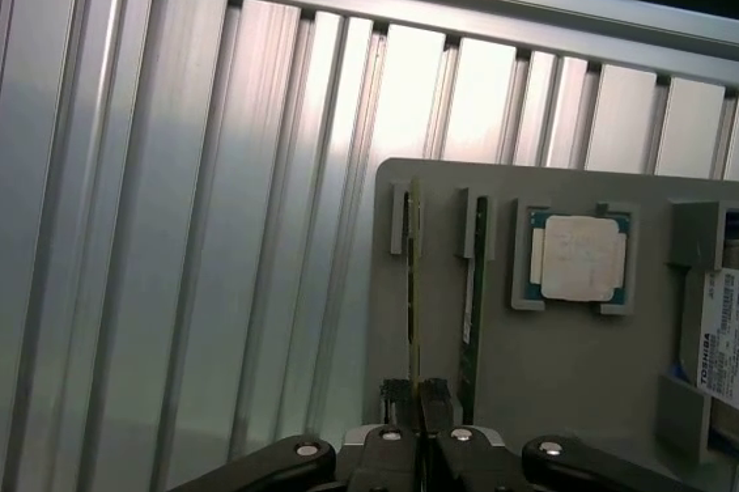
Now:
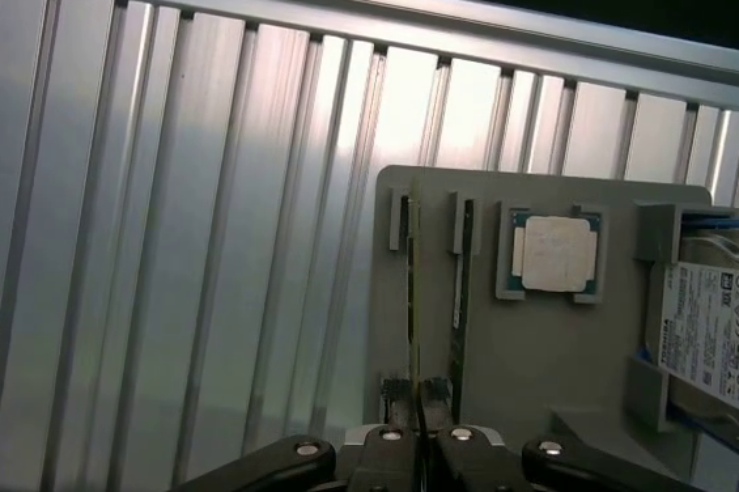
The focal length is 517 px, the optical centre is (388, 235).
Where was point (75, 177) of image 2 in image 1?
[36, 171]
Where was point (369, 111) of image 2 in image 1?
[368, 97]
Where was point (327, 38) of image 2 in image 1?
[320, 15]
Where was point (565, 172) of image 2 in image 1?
[588, 166]
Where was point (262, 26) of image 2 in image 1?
[247, 1]
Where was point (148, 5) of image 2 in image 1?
out of view
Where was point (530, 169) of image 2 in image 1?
[549, 163]
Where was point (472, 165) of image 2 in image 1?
[484, 158]
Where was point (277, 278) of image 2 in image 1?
[264, 285]
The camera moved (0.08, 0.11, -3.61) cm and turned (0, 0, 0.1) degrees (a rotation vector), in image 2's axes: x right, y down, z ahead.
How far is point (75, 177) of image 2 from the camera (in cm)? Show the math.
Same point in image 1: (36, 171)
Lens distortion: small
With the camera's turn undone = (36, 171) rotated by (0, 0, -0.1) degrees = (36, 172)
Disparity in x = 36 - 75 = -39 px
Pixels from centre = 36 - 388 = -352 px
Depth = (focal length * move right - pixels from centre * move ahead) / disparity = (517 * 0.08 - (-352) * (-3.61)) / (-39) = (41.36 - 1270.72) / (-39) = -1229.36 / (-39) = 31.5 cm
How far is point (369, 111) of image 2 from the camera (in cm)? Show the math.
Same point in image 1: (368, 97)
Lens distortion: small
With the camera's turn undone = (368, 97) rotated by (0, 0, -0.1) degrees = (368, 97)
Disparity in y = 97 - 111 = -14 px
Pixels from centre = 97 - 235 = -138 px
Depth = (focal length * move down - pixels from centre * move ahead) / disparity = (517 * 0.11 - (-138) * (-3.61)) / (-14) = (56.87 - 498.18) / (-14) = -441.31 / (-14) = 31.5 cm
